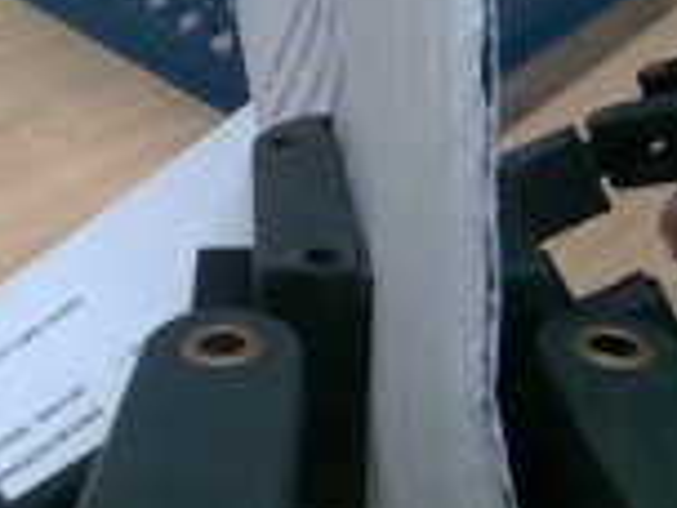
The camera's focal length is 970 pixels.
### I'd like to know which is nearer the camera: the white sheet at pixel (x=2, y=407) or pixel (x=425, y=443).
pixel (x=425, y=443)

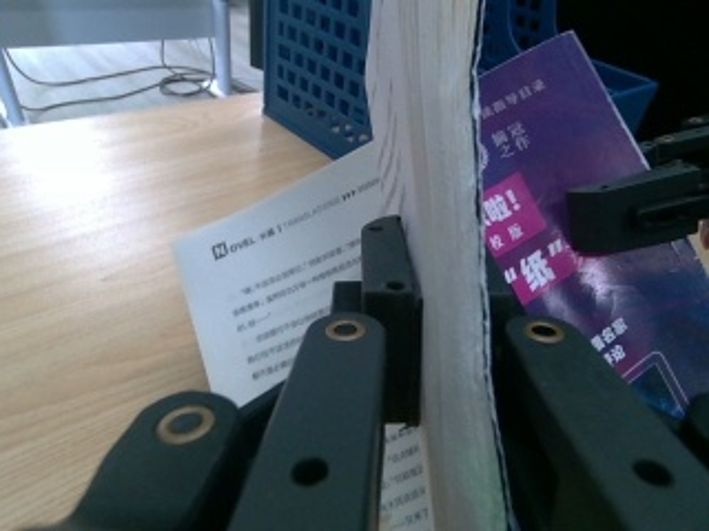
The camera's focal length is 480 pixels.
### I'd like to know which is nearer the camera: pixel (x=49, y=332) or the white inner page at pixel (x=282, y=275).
white inner page at pixel (x=282, y=275)

